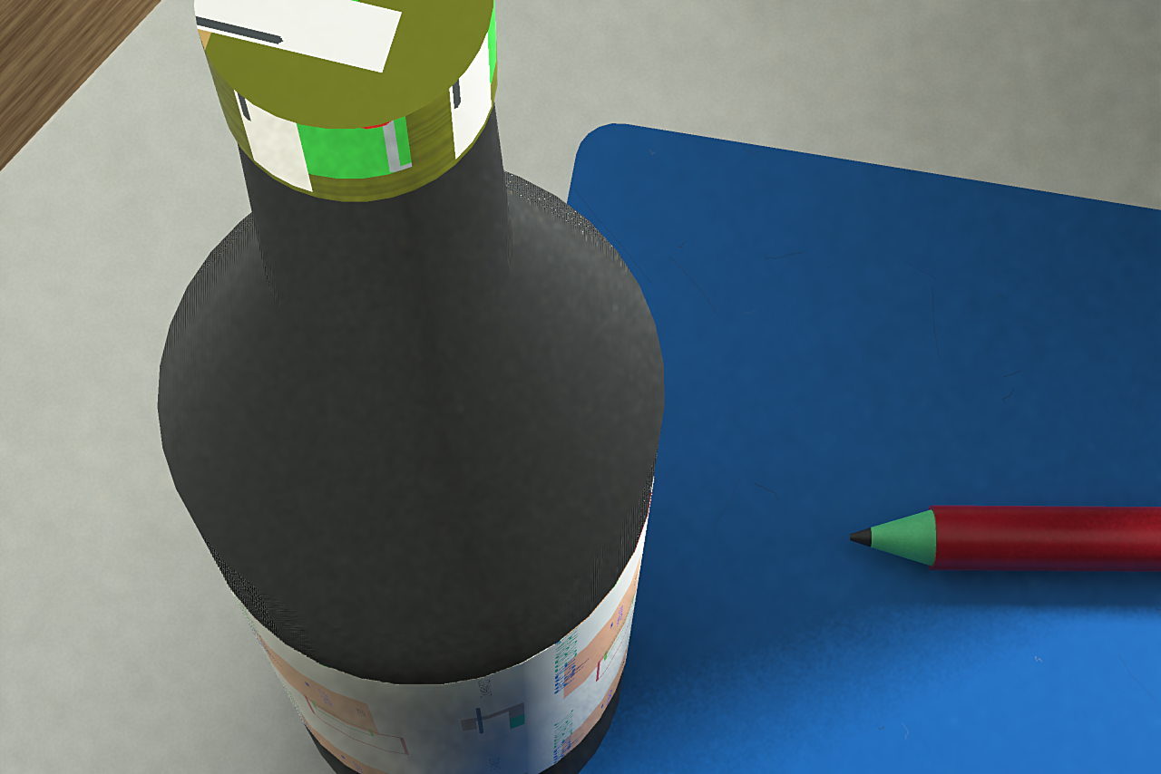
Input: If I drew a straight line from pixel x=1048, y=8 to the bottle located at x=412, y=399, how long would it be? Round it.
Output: 33 centimeters
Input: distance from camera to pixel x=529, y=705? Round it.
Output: 38 centimeters
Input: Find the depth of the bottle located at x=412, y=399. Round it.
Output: 28 centimeters
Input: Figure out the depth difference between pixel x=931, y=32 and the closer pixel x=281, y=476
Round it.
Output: 26 centimeters
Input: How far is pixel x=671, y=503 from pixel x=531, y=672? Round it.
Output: 16 centimeters
